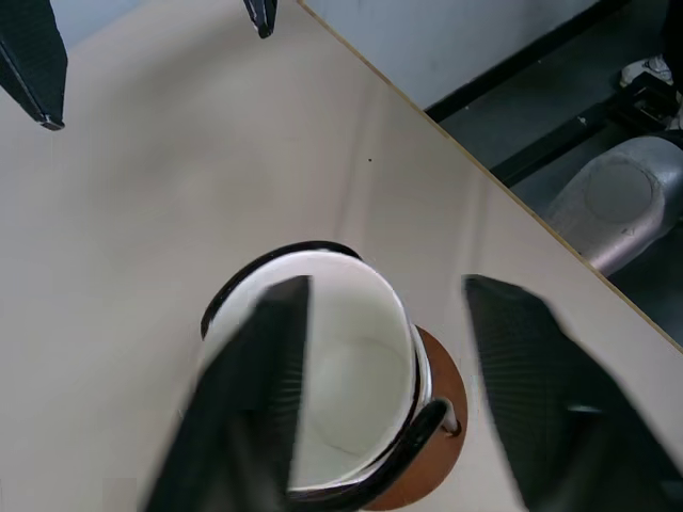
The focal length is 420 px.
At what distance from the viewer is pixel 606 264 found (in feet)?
1.330

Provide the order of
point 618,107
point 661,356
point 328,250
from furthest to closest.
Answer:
1. point 618,107
2. point 661,356
3. point 328,250

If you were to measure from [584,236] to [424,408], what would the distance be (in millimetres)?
358

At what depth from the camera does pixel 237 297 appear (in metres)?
0.149

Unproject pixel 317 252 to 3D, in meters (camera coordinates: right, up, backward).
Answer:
(-0.008, 0.002, -0.145)

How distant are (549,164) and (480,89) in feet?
0.872

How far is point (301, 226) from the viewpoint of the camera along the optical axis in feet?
0.984

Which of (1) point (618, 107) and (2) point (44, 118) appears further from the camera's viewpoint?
(1) point (618, 107)

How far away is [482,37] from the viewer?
945 mm

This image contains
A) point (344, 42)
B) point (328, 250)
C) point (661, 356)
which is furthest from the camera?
point (344, 42)

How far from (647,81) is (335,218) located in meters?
0.931

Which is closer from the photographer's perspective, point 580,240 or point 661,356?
point 661,356

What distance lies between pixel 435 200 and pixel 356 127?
0.297 feet

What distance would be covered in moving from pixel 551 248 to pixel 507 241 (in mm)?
25

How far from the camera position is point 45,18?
113 millimetres

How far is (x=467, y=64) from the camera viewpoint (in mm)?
992

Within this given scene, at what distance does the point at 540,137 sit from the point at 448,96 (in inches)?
9.47

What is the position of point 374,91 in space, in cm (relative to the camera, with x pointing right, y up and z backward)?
(2.6, 13.3, -33.5)

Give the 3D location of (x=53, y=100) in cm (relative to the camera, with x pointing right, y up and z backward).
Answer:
(-7.4, 4.1, -10.8)

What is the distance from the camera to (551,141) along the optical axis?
3.190ft

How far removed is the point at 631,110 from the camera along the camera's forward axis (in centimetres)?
88.8

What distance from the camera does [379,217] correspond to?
288 millimetres

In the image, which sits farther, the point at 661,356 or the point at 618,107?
the point at 618,107
